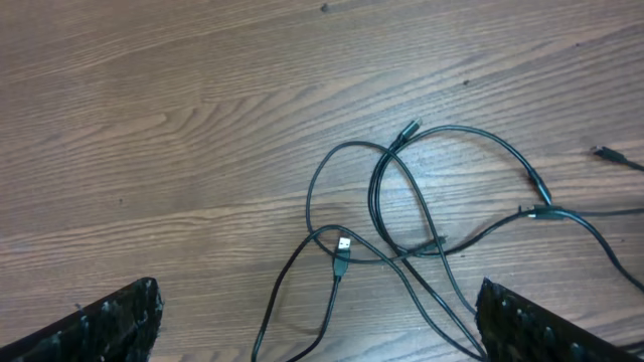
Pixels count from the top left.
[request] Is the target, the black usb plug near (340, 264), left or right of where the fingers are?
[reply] Right
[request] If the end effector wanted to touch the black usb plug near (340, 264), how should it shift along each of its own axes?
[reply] Right by 1.9 cm, then down by 16.0 cm, then forward by 20.2 cm
